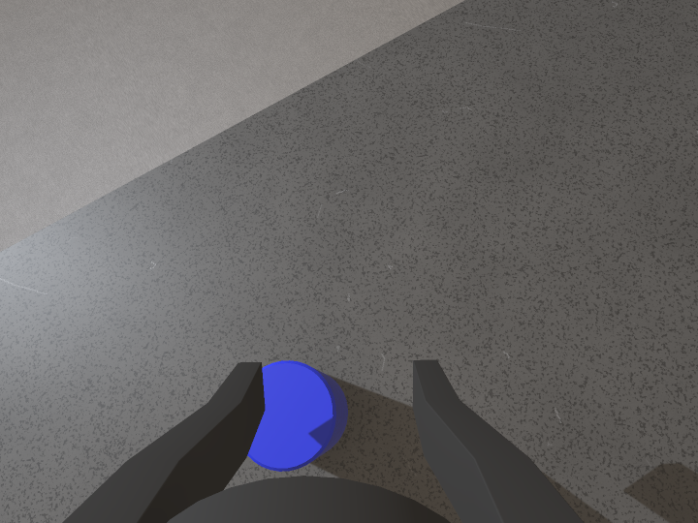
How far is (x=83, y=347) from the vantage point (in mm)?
265

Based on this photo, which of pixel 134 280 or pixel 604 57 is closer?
pixel 134 280

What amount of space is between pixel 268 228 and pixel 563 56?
0.254m

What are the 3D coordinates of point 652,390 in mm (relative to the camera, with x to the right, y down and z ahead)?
(167, 71, 224)

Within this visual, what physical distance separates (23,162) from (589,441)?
178.6cm

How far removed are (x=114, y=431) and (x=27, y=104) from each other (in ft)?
5.809

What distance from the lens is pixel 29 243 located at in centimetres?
29.6

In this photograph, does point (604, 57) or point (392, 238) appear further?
point (604, 57)

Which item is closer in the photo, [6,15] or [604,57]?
[604,57]

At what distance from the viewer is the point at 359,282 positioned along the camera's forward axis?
10.29 inches

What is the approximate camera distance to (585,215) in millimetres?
261

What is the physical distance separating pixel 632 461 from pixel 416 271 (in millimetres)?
152

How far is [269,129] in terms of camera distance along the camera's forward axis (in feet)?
1.015

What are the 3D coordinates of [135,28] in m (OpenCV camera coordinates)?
(-0.829, -0.904, 1.579)

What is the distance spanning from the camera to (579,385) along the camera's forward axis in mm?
228

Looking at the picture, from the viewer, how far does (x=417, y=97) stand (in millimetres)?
306

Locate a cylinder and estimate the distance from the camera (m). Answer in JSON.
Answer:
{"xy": [298, 416], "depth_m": 0.185}

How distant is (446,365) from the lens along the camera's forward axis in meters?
0.239
